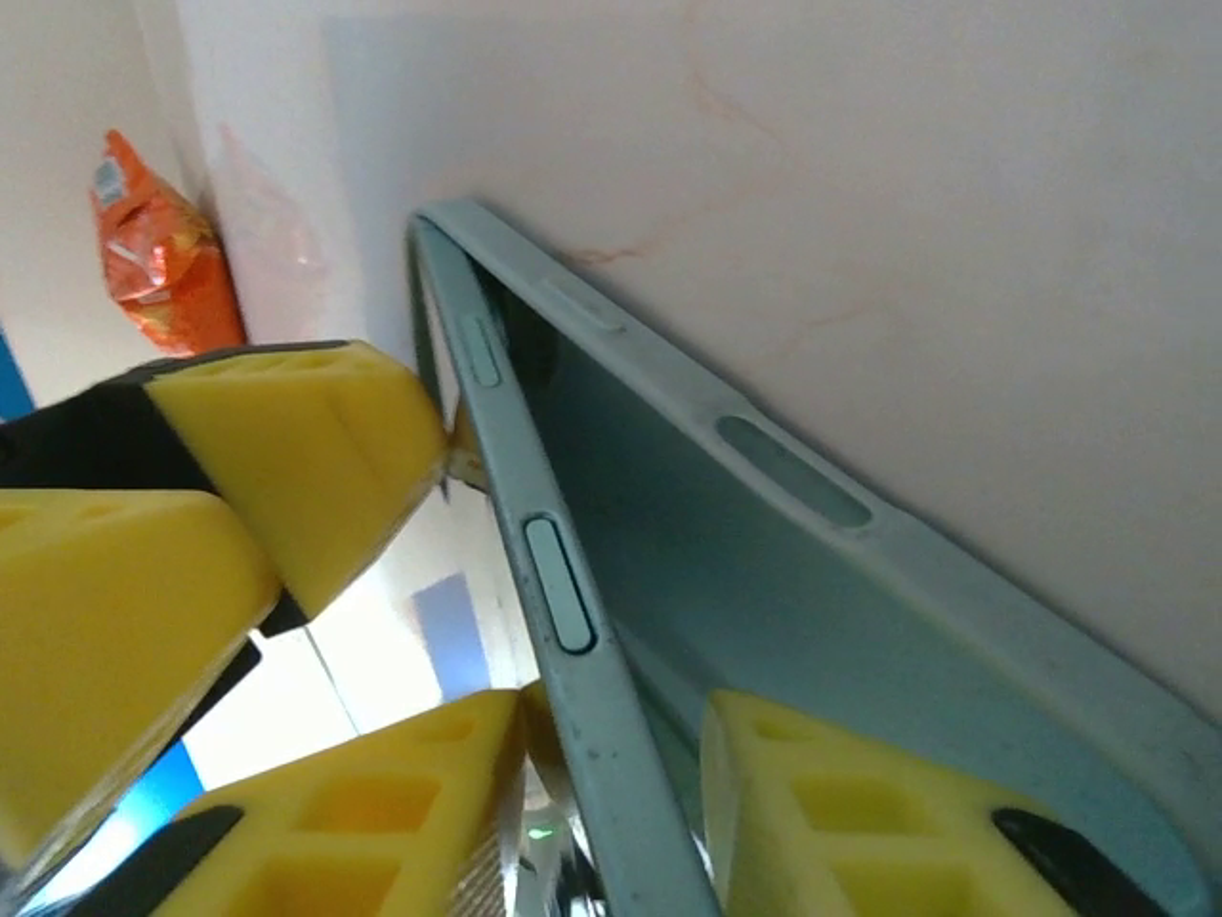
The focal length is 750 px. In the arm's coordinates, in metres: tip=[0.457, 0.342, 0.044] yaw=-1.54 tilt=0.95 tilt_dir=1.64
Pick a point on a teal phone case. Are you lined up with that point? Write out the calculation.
Teal phone case: pixel (764, 554)
Going straight down, the gripper lands at: (779, 637)
Offset right in the image ≈ -0.004 m
Offset up in the image ≈ 0.014 m
Image right, in the arm's axes = (cos(yaw), sin(yaw)) = (cos(-1.54), sin(-1.54)) = (0.031, -1.000)
Image up, in the arm's axes = (-sin(yaw), cos(yaw)) = (1.000, 0.031)
Move = offset right × image right + offset up × image up = -0.004 × (0.031, -1.000) + 0.014 × (1.000, 0.031) = (0.014, 0.004) m
Goal = tip + move = (0.457, 0.342) + (0.014, 0.004) = (0.471, 0.346) m
Length of the move = √(0.014² + 0.004²) = 0.015 m
Lined up (within 0.02 m)? 0.015 < 0.02, so yes
